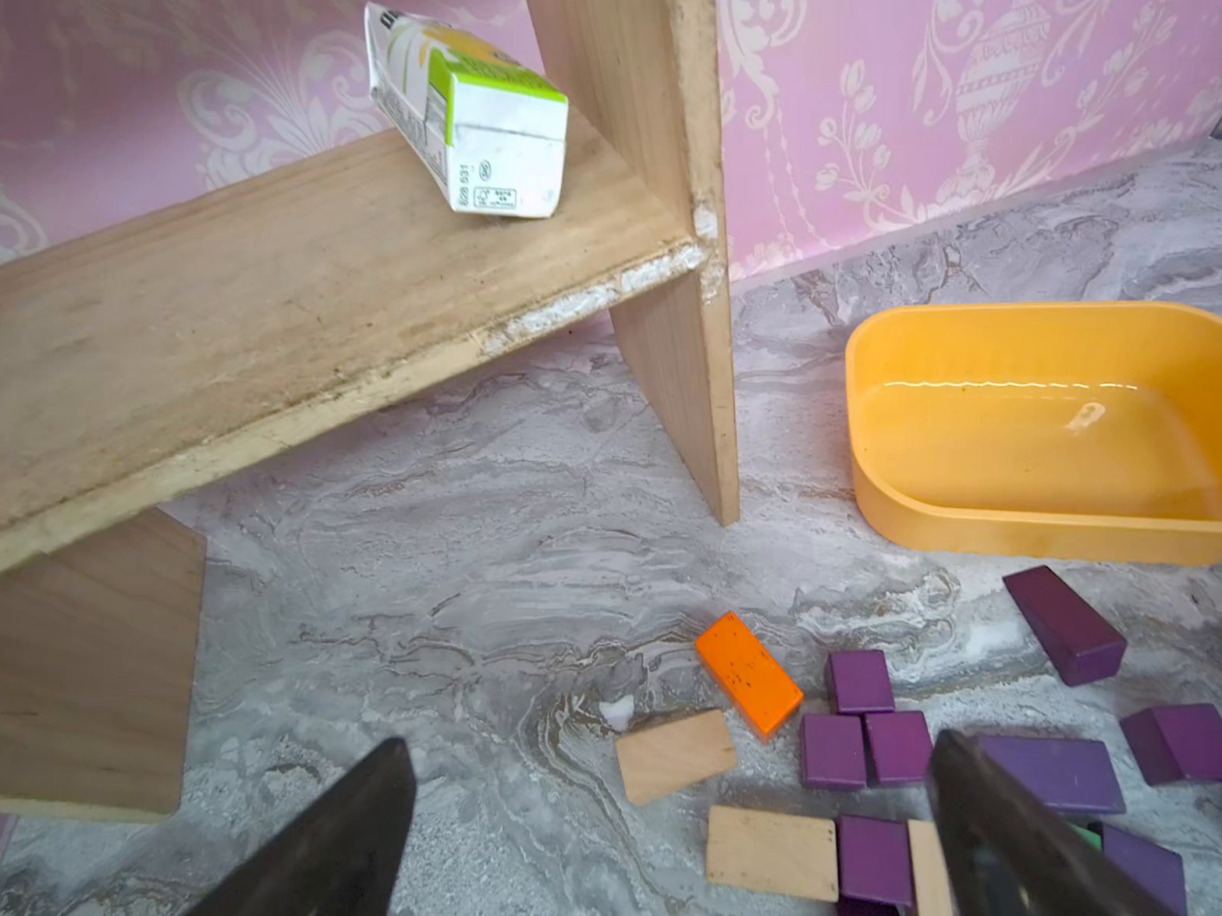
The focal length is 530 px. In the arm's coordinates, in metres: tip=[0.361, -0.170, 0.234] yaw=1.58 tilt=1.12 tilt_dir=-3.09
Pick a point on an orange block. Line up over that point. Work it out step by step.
Orange block: at (743, 668)
Where the gripper would land: (716, 838)
Offset right in the picture ≈ 0.019 m
Offset up in the picture ≈ 0.073 m
Picture right, in the arm's axes = (cos(yaw), sin(yaw)) = (cos(1.58), sin(1.58)) = (-0.009, 1.000)
Picture up, in the arm's axes = (-sin(yaw), cos(yaw)) = (-1.000, -0.009)
Move = offset right × picture right + offset up × picture up = 0.019 × (-0.009, 1.000) + 0.073 × (-1.000, -0.009) = (-0.073, 0.018) m
New position = tip + move = (0.361, -0.170) + (-0.073, 0.018) = (0.288, -0.152) m
Length of the move = √((-0.073)² + 0.018²) = 0.075 m
Lined up to begin with (within 0.02 m)? 0.075 ≥ 0.02, so no
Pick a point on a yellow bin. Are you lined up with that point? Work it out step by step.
Yellow bin: at (1071, 431)
Where the gripper would land: (716, 838)
Offset right in the picture ≈ 0.266 m
Offset up in the picture ≈ 0.223 m
Picture right, in the arm's axes = (cos(yaw), sin(yaw)) = (cos(1.58), sin(1.58)) = (-0.009, 1.000)
Picture up, in the arm's axes = (-sin(yaw), cos(yaw)) = (-1.000, -0.009)
Move = offset right × picture right + offset up × picture up = 0.266 × (-0.009, 1.000) + 0.223 × (-1.000, -0.009) = (-0.225, 0.264) m
New position = tip + move = (0.361, -0.170) + (-0.225, 0.264) = (0.136, 0.094) m
Length of the move = √((-0.225)² + 0.264²) = 0.347 m
Lined up (within 0.02 m)? 0.347 ≥ 0.02, so no
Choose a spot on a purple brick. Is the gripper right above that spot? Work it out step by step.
Purple brick: at (1081, 641)
Where the gripper would land: (716, 838)
Offset right in the picture ≈ 0.202 m
Offset up in the picture ≈ 0.079 m
Picture right, in the arm's axes = (cos(yaw), sin(yaw)) = (cos(1.58), sin(1.58)) = (-0.009, 1.000)
Picture up, in the arm's axes = (-sin(yaw), cos(yaw)) = (-1.000, -0.009)
Move = offset right × picture right + offset up × picture up = 0.202 × (-0.009, 1.000) + 0.079 × (-1.000, -0.009) = (-0.081, 0.201) m
New position = tip + move = (0.361, -0.170) + (-0.081, 0.201) = (0.280, 0.031) m
Length of the move = √((-0.081)² + 0.201²) = 0.217 m
Lined up (within 0.02 m)? 0.217 ≥ 0.02, so no
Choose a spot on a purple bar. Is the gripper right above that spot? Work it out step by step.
Purple bar: at (1180, 739)
Where the gripper would land: (716, 838)
Offset right in the picture ≈ 0.223 m
Offset up in the picture ≈ 0.033 m
Picture right, in the arm's axes = (cos(yaw), sin(yaw)) = (cos(1.58), sin(1.58)) = (-0.009, 1.000)
Picture up, in the arm's axes = (-sin(yaw), cos(yaw)) = (-1.000, -0.009)
Move = offset right × picture right + offset up × picture up = 0.223 × (-0.009, 1.000) + 0.033 × (-1.000, -0.009) = (-0.035, 0.223) m
New position = tip + move = (0.361, -0.170) + (-0.035, 0.223) = (0.326, 0.053) m
Length of the move = √((-0.035)² + 0.223²) = 0.226 m
Lined up (within 0.02 m)? 0.226 ≥ 0.02, so no
